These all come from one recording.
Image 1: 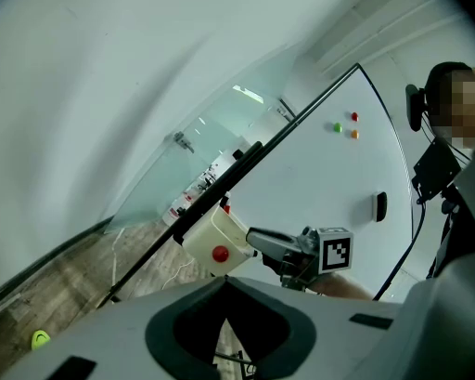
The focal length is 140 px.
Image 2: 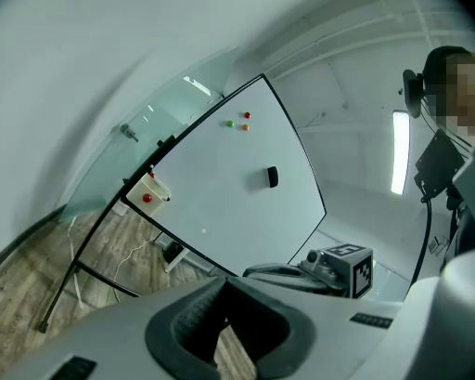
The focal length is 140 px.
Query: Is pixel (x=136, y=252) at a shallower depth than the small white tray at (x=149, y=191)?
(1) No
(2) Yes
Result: 1
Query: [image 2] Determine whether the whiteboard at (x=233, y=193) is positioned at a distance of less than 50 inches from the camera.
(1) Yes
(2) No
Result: 1
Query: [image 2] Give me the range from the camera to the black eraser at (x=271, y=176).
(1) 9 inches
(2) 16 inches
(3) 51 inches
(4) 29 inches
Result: 4
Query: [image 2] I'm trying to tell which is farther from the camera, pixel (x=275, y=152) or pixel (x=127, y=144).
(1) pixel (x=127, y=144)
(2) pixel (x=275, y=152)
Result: 1
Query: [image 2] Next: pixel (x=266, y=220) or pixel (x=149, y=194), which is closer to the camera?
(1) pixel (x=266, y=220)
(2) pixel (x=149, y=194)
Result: 2
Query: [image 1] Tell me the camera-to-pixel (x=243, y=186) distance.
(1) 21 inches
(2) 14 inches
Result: 2
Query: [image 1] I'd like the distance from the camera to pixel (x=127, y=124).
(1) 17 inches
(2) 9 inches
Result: 1
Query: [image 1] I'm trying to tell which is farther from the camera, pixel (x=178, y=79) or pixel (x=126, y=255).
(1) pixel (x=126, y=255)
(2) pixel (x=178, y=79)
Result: 1
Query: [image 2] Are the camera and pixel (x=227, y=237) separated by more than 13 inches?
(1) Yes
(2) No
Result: 1
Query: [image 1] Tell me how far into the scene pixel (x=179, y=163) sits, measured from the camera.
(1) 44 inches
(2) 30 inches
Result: 1
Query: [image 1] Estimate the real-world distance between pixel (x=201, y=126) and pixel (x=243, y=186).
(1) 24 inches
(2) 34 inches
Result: 2
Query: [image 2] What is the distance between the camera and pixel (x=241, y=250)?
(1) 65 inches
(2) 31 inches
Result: 2
